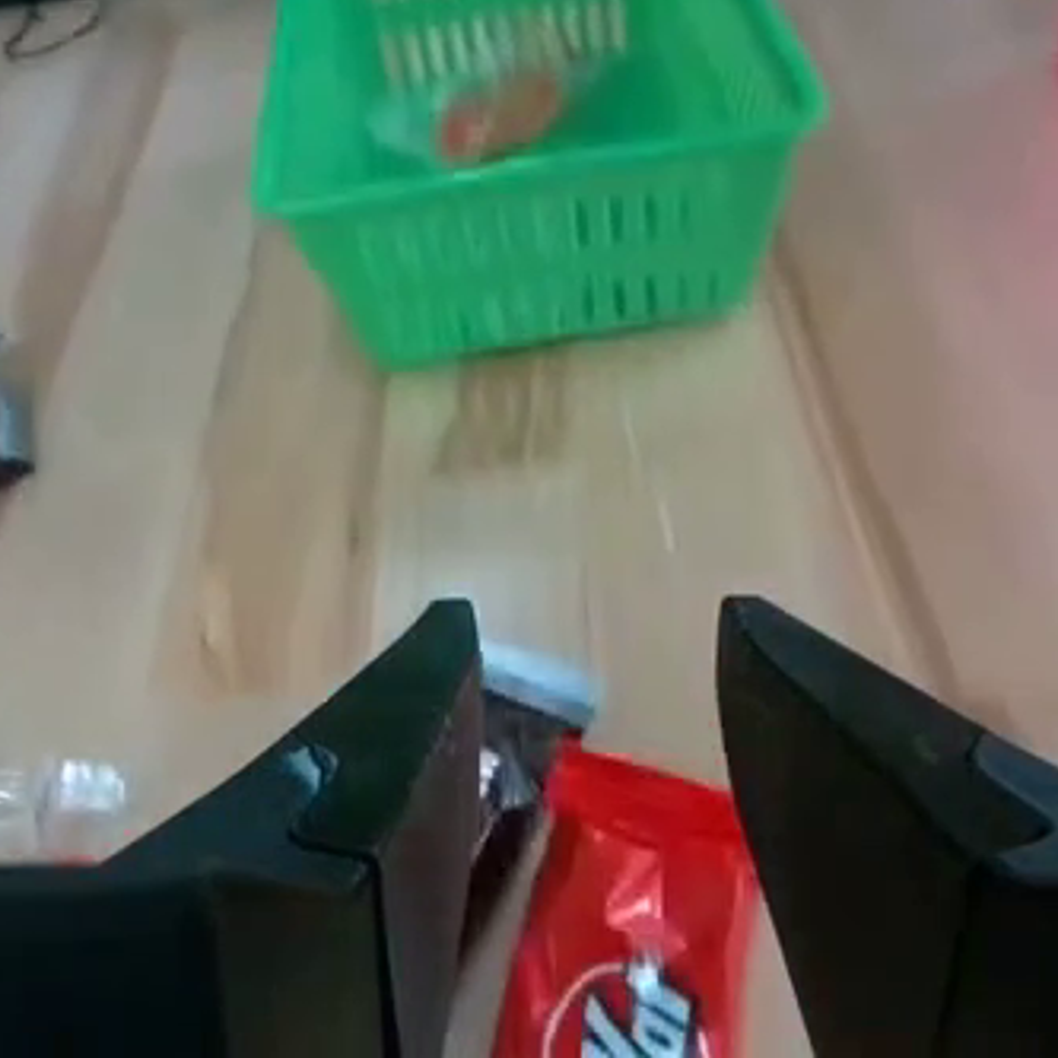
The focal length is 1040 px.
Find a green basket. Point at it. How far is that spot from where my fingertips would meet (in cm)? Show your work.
Where the fingertips would meet: at (624, 654), depth ≈ 10.9 cm
Green basket: at (589, 236), depth ≈ 21.2 cm
Ahead = object depth - fingertip depth = 21.2 - 10.9 = 10.3 cm
Right of the fingertips ≈ 0.3 cm
Down from the fingertips ≈ -6.8 cm
Total distance = sqrt(ahead^2 + right^2 + down^2) = sqrt(10.3^2 + 0.3^2 + (-6.8)^2) = 12.3 cm
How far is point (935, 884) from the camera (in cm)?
6.4
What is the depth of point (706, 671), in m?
0.184
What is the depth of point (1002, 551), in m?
0.192
